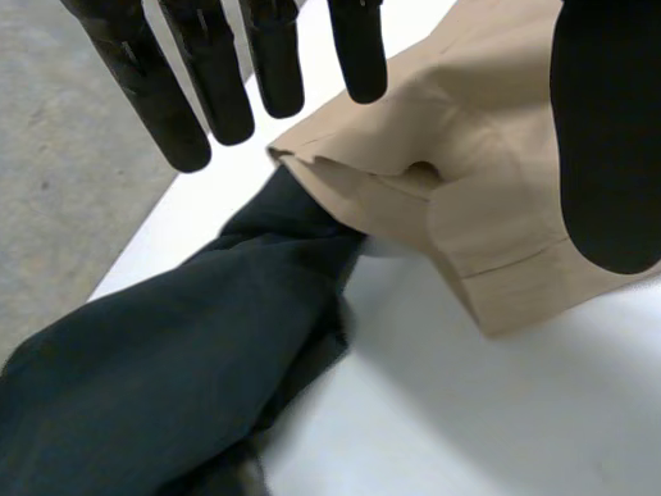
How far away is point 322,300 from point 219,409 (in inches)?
2.50

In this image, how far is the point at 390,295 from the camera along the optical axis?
0.812 feet

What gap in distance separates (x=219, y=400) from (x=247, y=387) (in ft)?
0.04

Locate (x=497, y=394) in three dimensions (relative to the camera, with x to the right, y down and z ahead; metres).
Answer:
(0.063, 0.055, 0.186)

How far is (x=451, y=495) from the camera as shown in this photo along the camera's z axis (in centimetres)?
17.8

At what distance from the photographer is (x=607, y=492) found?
0.15 m

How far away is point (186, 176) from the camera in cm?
55.6

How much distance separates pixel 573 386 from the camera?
0.17 m

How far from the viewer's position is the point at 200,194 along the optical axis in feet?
1.65

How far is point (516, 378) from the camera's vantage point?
0.18 metres

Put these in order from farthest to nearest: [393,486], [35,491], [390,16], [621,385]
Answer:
[390,16] > [35,491] > [393,486] > [621,385]

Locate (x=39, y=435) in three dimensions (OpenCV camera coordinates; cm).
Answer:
(-14.9, 9.6, 26.6)

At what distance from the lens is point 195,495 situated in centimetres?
21.5

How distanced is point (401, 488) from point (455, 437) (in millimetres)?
29

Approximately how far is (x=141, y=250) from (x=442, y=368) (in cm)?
40.8

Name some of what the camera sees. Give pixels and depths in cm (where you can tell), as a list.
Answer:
- shorts (510, 181)
- tan hem (465, 272): 21.2 cm

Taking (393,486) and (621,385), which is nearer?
(621,385)

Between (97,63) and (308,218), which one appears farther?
(97,63)
